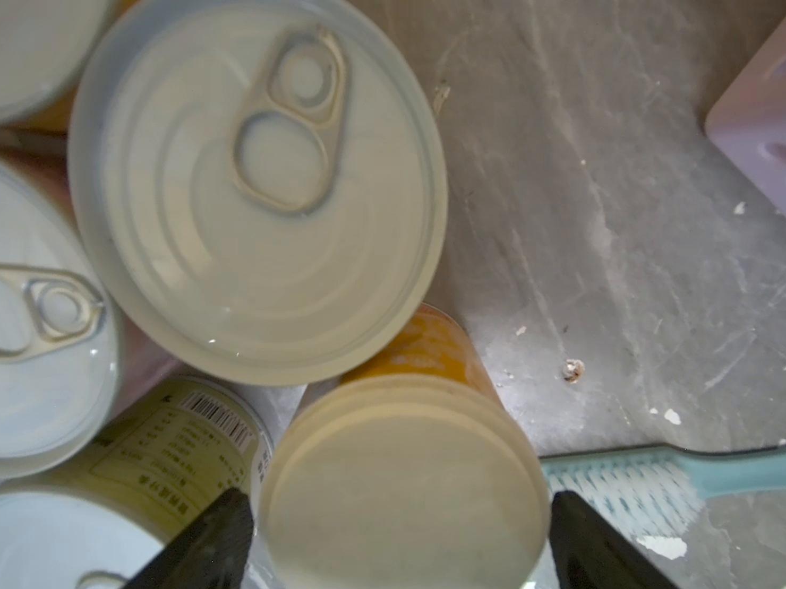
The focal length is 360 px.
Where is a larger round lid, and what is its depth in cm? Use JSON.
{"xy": [272, 282], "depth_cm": 7.7}
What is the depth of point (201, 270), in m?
0.076
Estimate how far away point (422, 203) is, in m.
0.074
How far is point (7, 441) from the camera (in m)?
0.087
